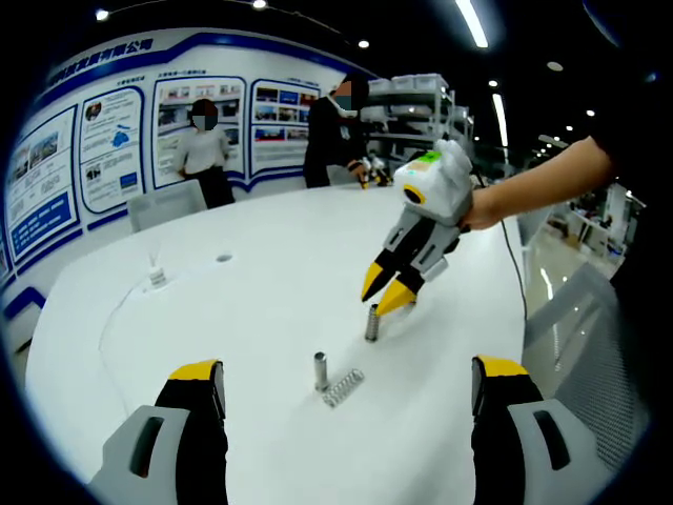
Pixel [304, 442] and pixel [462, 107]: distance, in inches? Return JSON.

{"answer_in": 140.8}

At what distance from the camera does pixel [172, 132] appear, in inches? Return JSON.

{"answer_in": 49.9}

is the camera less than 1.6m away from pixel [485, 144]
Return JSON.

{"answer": false}

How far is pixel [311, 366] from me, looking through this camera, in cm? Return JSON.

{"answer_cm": 24.1}

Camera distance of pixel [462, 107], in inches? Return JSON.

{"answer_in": 90.1}

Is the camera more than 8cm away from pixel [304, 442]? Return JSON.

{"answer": true}

